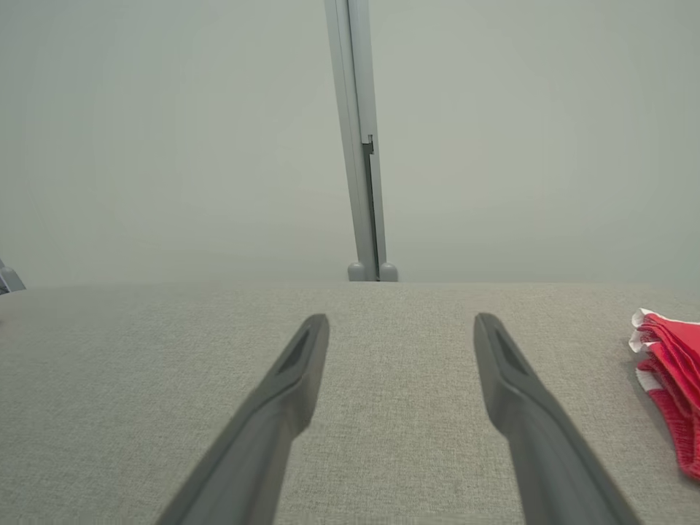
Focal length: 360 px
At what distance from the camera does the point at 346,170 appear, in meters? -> Close to 0.728 meters.
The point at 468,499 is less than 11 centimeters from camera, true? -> No.
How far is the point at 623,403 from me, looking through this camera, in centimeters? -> Its depth is about 24.0 centimeters.
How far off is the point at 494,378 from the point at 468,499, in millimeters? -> About 166 millimeters apart.
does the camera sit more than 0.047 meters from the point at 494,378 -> Yes.
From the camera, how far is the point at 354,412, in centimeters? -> It's roughly 26.5 centimeters from the lens.
